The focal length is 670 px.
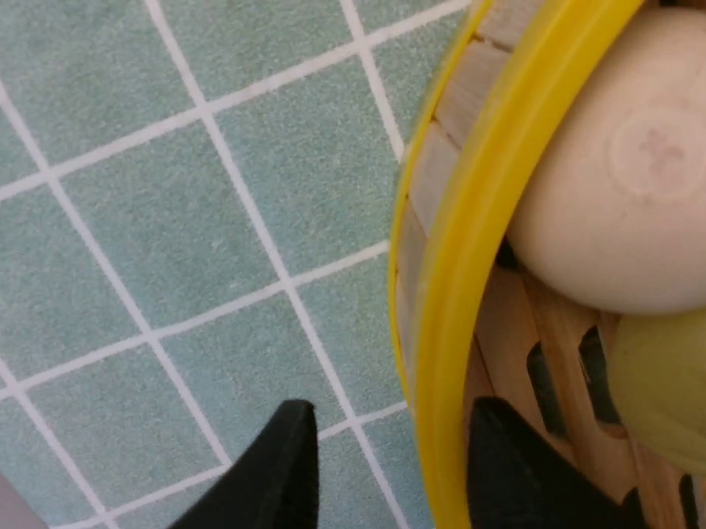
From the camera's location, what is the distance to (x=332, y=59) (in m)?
0.15

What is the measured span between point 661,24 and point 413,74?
6.5 centimetres

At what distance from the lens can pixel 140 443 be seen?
192mm

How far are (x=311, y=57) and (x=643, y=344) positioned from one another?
0.09 m

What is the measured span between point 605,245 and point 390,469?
0.385 ft

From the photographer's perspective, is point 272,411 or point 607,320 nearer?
point 607,320

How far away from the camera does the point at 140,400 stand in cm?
18.7

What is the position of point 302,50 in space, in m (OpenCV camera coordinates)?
(-0.011, -0.049, 0.153)

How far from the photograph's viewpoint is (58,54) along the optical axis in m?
0.15

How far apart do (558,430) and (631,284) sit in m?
0.07

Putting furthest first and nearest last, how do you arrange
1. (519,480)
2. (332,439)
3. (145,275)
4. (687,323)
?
(332,439) > (145,275) > (687,323) > (519,480)

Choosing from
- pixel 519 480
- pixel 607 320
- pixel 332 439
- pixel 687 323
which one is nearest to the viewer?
pixel 519 480

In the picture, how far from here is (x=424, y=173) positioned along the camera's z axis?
139 millimetres

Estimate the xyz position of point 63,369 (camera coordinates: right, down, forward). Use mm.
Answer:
(-78, 28, 182)

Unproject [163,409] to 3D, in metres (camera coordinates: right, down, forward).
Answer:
(-0.053, 0.041, 0.188)

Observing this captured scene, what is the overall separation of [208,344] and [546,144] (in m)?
0.11

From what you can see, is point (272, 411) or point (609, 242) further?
point (272, 411)

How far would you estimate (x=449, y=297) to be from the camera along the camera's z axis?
10.6cm

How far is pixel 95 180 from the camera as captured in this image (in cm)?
16.2

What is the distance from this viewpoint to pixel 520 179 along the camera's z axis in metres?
0.10

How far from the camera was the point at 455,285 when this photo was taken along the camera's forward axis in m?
0.10

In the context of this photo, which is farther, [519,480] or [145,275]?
[145,275]

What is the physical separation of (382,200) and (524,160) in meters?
0.07
